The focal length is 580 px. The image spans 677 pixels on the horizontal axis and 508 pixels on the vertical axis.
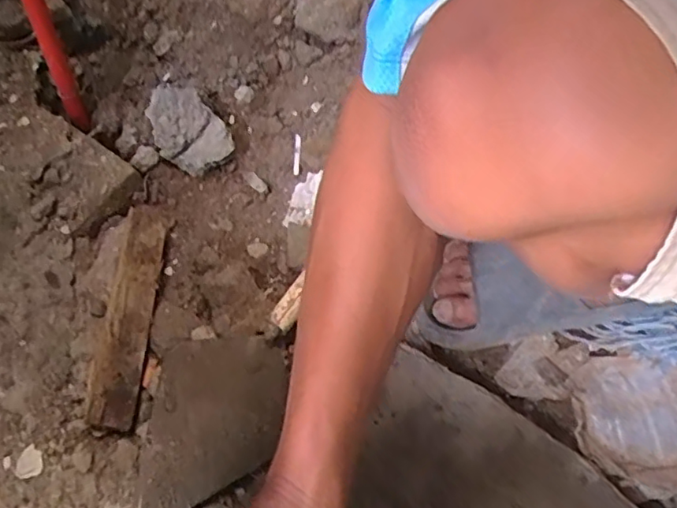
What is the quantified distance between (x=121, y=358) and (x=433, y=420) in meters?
0.304

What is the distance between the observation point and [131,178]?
2.141ft

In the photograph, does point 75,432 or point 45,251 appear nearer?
point 75,432

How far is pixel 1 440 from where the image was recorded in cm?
52.7

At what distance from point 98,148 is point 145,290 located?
0.632ft

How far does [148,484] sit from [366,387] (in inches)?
11.26

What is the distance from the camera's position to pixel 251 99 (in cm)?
74.2

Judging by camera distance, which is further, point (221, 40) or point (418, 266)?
point (221, 40)

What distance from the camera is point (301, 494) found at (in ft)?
0.981

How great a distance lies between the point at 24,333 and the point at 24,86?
31.8cm

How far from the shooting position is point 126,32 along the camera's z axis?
0.768 m

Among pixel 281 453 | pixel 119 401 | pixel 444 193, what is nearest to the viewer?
pixel 444 193

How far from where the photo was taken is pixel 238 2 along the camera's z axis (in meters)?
0.743

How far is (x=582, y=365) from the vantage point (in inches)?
23.03

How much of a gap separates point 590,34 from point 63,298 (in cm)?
56.7

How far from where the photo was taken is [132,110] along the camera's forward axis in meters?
0.740

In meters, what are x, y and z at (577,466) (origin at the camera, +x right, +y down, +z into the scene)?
(0.216, 0.193, 0.538)

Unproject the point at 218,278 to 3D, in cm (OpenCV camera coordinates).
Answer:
(-12.9, 2.7, 62.0)

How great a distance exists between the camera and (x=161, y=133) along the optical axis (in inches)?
27.49

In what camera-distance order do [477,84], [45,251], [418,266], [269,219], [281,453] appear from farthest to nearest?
1. [269,219]
2. [45,251]
3. [418,266]
4. [281,453]
5. [477,84]

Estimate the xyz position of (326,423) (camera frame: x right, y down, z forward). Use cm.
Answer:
(-0.7, 9.3, 31.6)

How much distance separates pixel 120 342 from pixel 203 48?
0.397 meters

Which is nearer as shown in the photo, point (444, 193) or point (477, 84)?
point (477, 84)
